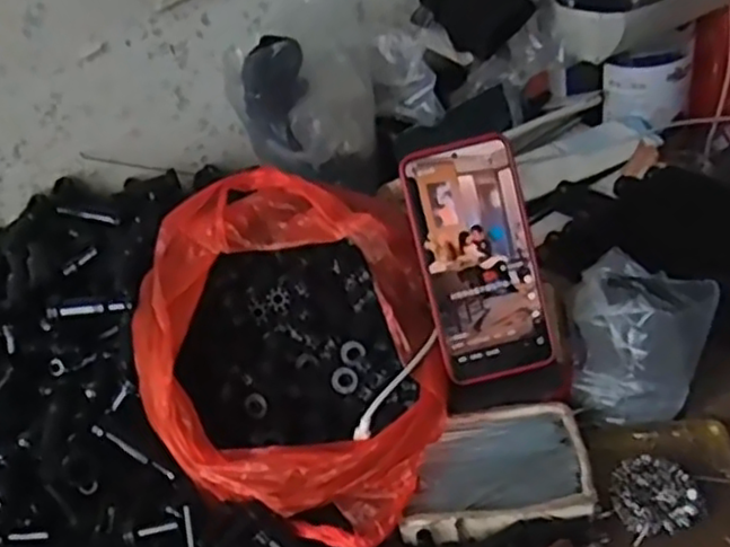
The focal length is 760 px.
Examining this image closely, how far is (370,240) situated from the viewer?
0.543 m

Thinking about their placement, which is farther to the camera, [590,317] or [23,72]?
[23,72]

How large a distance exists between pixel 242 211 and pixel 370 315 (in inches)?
5.06

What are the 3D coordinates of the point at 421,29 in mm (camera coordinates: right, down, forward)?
(63, -272, 863)

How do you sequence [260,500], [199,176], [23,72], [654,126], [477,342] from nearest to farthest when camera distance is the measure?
[260,500], [477,342], [23,72], [199,176], [654,126]

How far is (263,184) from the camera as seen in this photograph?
0.605m

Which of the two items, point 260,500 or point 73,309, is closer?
point 260,500

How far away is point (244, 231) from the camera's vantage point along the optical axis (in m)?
0.580

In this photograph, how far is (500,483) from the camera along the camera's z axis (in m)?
0.509

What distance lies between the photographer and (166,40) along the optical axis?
733 mm

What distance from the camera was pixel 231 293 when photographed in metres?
0.600

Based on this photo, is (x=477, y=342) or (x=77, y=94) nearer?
(x=477, y=342)

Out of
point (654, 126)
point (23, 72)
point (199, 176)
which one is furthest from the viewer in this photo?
point (654, 126)

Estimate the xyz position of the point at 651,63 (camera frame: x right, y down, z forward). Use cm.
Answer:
(30.7, -22.5, 83.3)

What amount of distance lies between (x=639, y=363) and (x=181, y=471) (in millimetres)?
321

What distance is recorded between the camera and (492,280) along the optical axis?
528 mm

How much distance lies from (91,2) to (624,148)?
1.729 ft

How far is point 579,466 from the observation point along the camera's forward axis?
1.661 ft

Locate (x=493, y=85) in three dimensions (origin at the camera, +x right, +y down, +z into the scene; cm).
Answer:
(13.5, -19.8, 81.1)

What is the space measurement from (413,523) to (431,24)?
56.7 centimetres

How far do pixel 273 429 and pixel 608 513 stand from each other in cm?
23.0

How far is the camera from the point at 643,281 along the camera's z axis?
598 millimetres

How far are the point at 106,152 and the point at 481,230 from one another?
0.409 m
